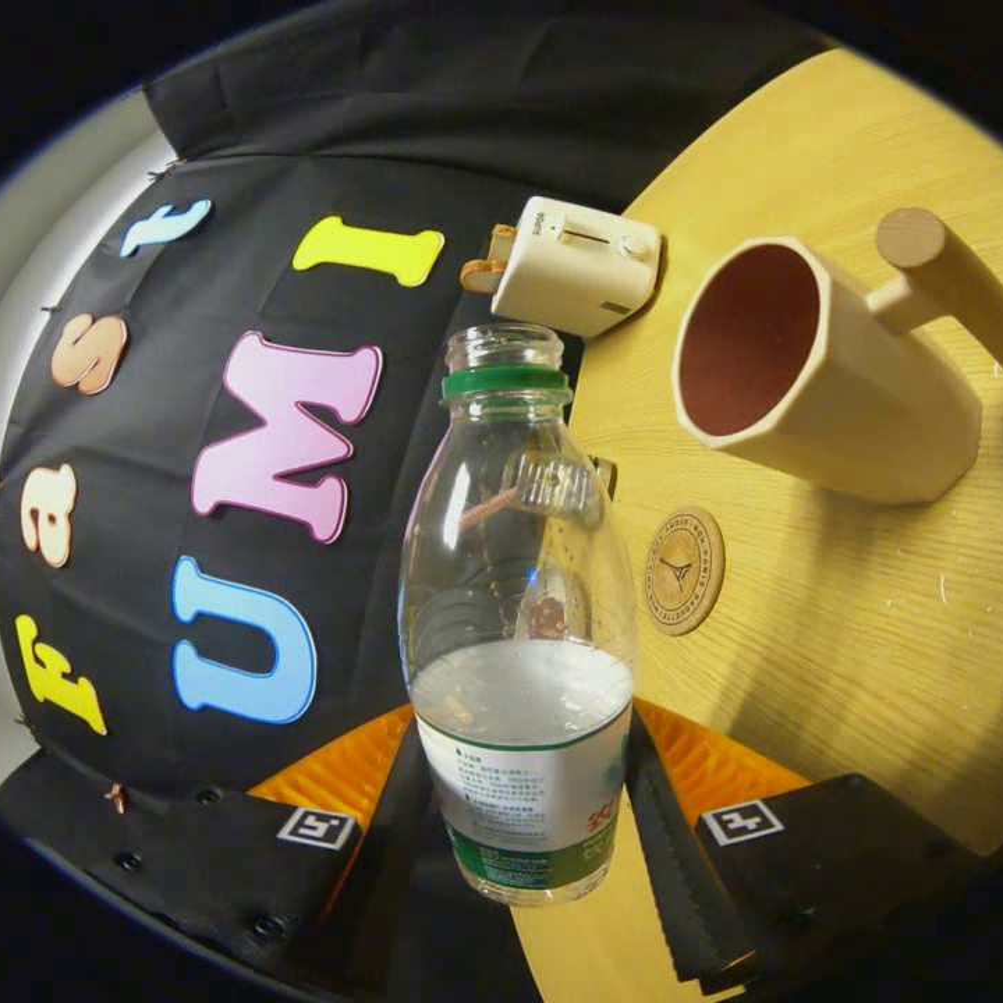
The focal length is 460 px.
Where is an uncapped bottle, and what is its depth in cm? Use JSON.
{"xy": [521, 627], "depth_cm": 9.3}
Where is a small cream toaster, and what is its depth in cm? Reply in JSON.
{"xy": [574, 265], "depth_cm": 38.4}
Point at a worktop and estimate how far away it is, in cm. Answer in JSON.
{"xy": [883, 627], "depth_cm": 15.2}
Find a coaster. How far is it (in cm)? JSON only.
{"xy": [684, 570], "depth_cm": 31.5}
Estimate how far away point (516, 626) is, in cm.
9.3
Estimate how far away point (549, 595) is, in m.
0.094
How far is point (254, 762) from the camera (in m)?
0.608
